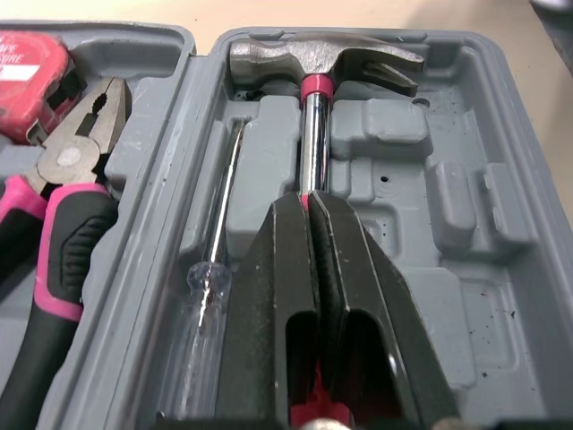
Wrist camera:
range the hammer at 322,61 to the spot at pixel 444,286 (inches) = 3.7
closer one (the spot at pixel 64,218, the hammer at 322,61) = spot at pixel 64,218
the spot at pixel 490,379 depth estimate (inches) = 3.6
the spot at pixel 444,286 distance from viewpoint (inches) = 3.8
Distance (the spot at pixel 490,379, the spot at pixel 534,409) (inches) = 0.4
